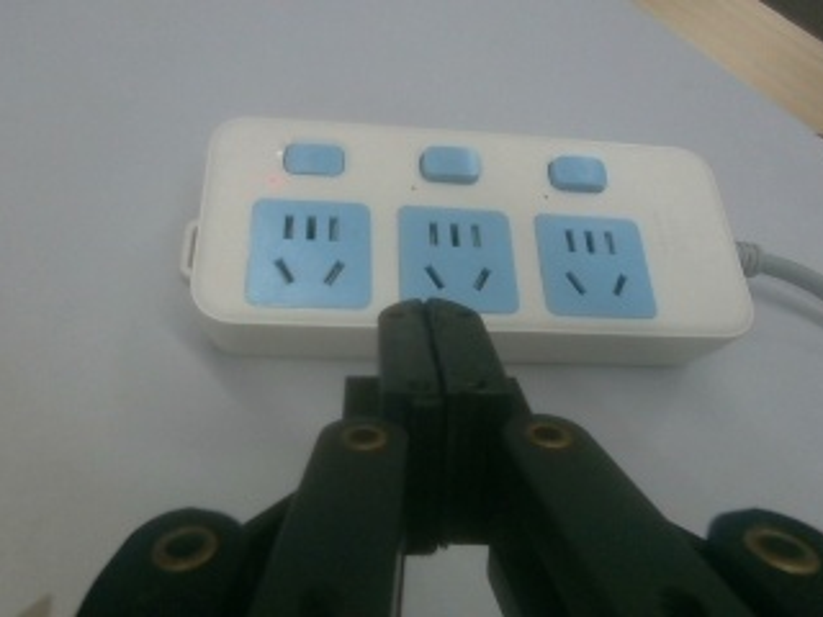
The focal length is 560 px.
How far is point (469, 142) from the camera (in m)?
0.182
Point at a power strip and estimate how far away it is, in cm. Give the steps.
Pixel: (559, 232)
Edge pixels: (189, 233), (734, 255)
Size in the image = √((734 - 189)² + (255 - 233)²) = 545 px
Physical size ≈ 16.8 cm
Depth = focal length · physical size / size in the image = 560 · 16.8 / 545 = 17.3 cm
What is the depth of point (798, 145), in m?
0.242
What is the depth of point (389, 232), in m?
0.165
